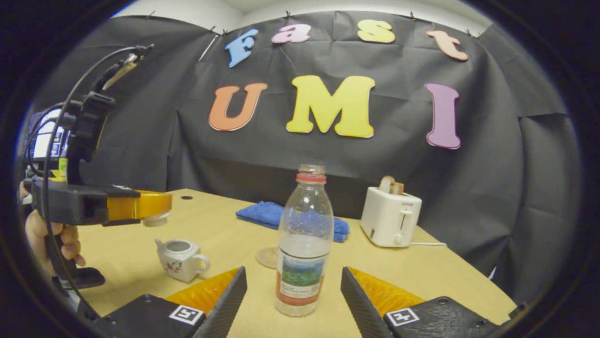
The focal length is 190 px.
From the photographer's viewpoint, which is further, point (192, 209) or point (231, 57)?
point (231, 57)

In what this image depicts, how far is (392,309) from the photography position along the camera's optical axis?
6.7 centimetres

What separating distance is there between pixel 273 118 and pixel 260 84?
267 mm

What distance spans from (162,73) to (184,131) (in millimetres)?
565

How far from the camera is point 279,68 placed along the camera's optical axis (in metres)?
0.87

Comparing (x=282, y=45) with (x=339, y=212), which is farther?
(x=282, y=45)

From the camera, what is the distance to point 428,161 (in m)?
0.59

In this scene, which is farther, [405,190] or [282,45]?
[282,45]

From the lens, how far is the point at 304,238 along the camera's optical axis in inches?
7.19

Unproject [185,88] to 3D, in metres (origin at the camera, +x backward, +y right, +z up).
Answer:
(-1.087, -0.822, 0.693)

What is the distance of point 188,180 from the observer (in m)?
1.03

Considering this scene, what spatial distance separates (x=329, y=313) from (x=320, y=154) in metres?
0.63

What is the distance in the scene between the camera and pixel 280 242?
0.639 feet

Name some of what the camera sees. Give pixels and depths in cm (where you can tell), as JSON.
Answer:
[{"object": "little lid", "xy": [156, 221]}, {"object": "water bottle", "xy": [302, 248]}, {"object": "white toaster", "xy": [391, 217], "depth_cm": 45.1}, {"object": "small white teapot", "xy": [181, 259], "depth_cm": 21.1}]

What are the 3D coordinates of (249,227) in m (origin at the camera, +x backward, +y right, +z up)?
(-0.533, -0.151, -0.195)

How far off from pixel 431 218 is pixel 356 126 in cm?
50.8

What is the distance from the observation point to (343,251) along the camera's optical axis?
431mm

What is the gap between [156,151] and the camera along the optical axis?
975mm
